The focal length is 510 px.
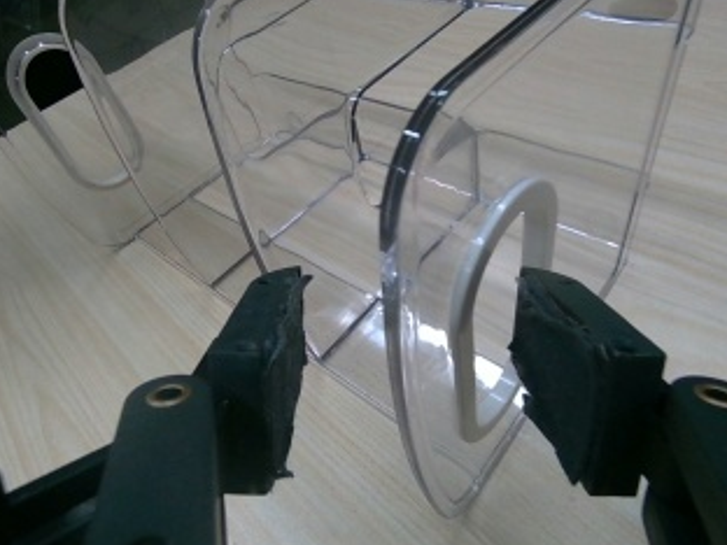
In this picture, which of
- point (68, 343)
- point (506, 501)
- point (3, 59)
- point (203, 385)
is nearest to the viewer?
point (203, 385)

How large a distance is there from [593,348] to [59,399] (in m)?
0.242

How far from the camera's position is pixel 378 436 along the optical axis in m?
0.191

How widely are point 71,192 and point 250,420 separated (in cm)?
34.7

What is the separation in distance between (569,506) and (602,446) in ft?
0.351

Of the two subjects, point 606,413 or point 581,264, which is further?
point 581,264

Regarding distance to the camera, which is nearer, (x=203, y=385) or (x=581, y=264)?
(x=203, y=385)

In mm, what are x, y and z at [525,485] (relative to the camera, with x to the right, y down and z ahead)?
(54, 71, 169)

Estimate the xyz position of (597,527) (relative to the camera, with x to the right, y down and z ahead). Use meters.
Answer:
(0.073, 0.080, 0.156)

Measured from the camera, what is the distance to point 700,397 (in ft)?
0.215

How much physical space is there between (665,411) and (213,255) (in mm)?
245

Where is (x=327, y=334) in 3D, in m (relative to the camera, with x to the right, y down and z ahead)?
(-0.016, 0.028, 0.227)

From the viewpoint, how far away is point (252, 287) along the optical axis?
9.2 cm

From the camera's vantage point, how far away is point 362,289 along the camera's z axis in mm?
240

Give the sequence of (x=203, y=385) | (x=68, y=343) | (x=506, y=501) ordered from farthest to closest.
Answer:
(x=68, y=343) > (x=506, y=501) > (x=203, y=385)

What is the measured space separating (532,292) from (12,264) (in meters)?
0.330

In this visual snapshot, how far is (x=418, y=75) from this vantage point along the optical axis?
0.360m

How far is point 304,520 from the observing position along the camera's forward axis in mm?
176

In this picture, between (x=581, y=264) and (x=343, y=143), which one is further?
(x=343, y=143)

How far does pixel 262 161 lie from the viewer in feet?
1.078

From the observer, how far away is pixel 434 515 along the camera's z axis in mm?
169

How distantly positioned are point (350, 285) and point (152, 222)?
5.67 inches

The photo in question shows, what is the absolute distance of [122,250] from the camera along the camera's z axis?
29.8 centimetres
